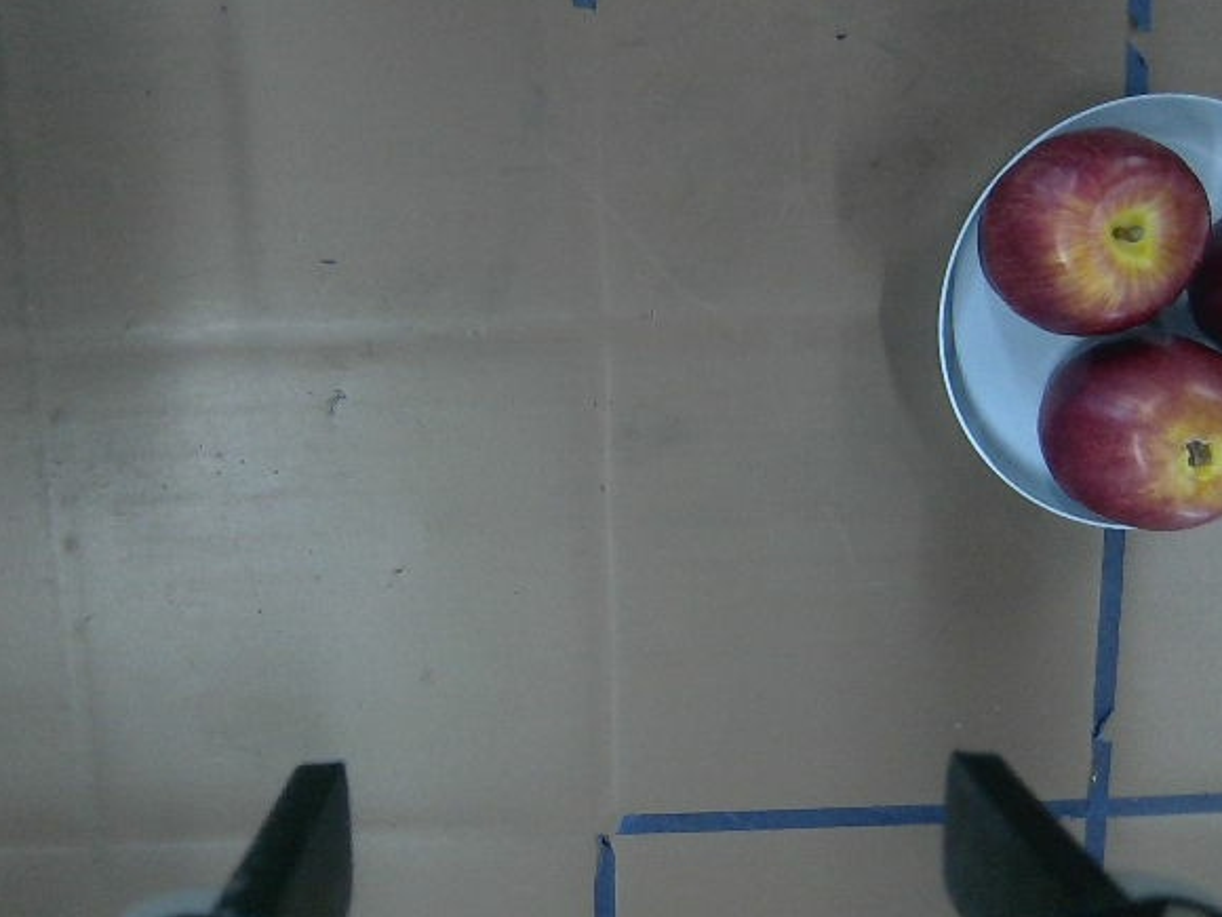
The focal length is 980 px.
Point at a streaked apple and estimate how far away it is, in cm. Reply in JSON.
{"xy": [1096, 222], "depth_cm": 35.0}
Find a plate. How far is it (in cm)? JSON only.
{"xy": [997, 359], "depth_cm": 41.7}
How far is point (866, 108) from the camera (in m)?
0.411
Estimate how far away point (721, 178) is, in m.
0.415
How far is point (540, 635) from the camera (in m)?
0.447
